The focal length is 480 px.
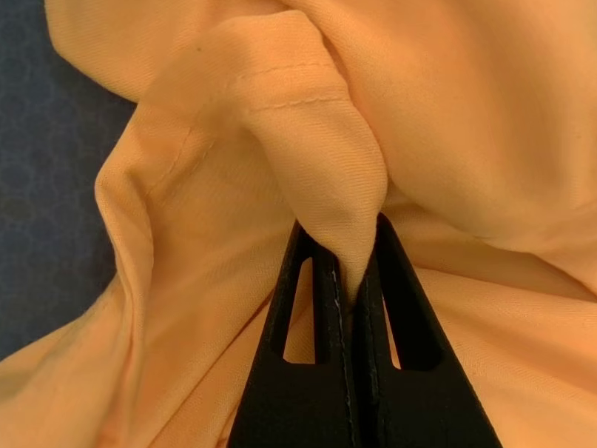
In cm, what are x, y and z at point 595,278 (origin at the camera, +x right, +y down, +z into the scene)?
(8.0, 1.5, 12.8)

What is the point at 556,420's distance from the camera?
0.134 metres

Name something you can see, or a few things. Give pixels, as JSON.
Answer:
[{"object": "garment", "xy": [312, 154]}]

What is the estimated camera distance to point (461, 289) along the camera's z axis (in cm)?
13.0

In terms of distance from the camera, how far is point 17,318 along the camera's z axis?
124mm

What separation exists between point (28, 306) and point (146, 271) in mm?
35

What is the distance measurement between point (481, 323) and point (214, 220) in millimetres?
78

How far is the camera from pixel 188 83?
11.0 centimetres

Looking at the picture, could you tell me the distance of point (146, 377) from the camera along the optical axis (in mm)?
125

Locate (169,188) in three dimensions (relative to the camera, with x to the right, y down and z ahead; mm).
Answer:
(-32, -9, 118)

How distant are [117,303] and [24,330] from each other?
0.028 meters

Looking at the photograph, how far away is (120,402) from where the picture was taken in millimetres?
122

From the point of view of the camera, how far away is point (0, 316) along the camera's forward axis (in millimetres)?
123

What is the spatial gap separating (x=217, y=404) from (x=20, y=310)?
0.188 ft

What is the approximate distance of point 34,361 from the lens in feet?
0.411
